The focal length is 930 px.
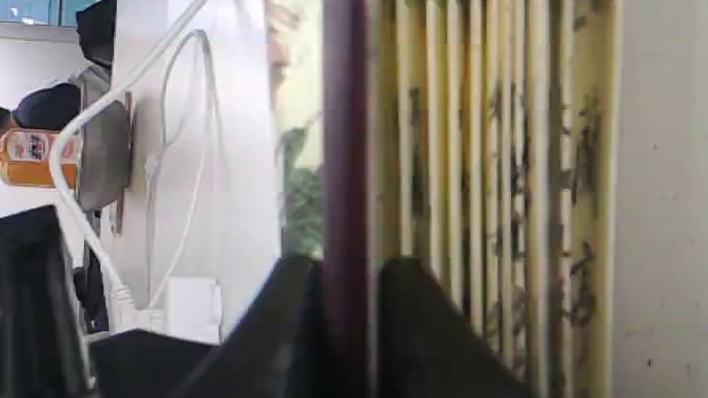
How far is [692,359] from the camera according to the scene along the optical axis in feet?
0.468

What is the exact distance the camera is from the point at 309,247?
0.390 ft

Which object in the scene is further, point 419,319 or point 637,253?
point 637,253

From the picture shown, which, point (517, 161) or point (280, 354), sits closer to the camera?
point (280, 354)

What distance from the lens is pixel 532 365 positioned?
0.464 ft

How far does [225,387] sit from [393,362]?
0.022m

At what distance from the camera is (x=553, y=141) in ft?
0.460

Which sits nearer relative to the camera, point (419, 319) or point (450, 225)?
point (419, 319)

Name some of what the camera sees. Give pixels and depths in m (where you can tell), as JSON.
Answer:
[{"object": "dark maroon guard", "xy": [346, 39]}, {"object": "folding fan", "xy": [492, 89], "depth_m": 0.136}]

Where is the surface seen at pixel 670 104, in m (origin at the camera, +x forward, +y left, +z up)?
(0.146, -0.050, 0.015)

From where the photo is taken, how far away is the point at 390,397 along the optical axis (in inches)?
3.95

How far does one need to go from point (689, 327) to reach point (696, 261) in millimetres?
10

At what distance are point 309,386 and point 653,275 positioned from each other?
75 mm

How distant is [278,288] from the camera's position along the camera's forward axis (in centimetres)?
10.4

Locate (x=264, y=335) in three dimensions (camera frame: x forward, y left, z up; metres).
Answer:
(0.093, 0.009, -0.013)

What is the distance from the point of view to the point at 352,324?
10.2 cm

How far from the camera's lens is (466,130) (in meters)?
0.137

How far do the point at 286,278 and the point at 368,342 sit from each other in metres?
0.012
